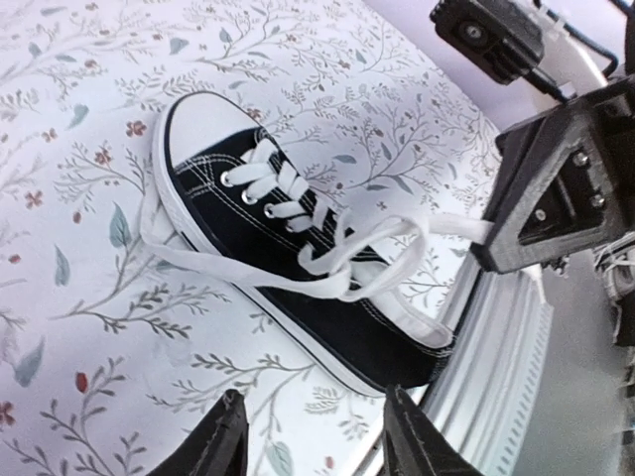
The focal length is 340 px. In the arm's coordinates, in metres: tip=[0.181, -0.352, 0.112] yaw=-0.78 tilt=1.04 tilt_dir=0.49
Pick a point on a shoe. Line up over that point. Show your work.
Shoe: pixel (261, 233)
Going straight down, the gripper lands at: (233, 404)
Gap right in the image: about 0.001 m
Gap up in the image: about 0.099 m
Image right, in the arm's axes = (cos(yaw), sin(yaw)) = (cos(-0.78), sin(-0.78)) = (0.711, -0.703)
Image up, in the arm's axes = (-sin(yaw), cos(yaw)) = (0.703, 0.711)
Move = gap right * image right + gap up * image up = 0.001 * (0.711, -0.703) + 0.099 * (0.703, 0.711) = (0.070, 0.070) m
Goal = tip + move = (0.181, -0.352) + (0.070, 0.070) = (0.251, -0.282) m
Distance to move = sqrt(0.070^2 + 0.070^2) = 0.099 m
Lined up already (within 0.02 m)? 0.099 >= 0.02, so no
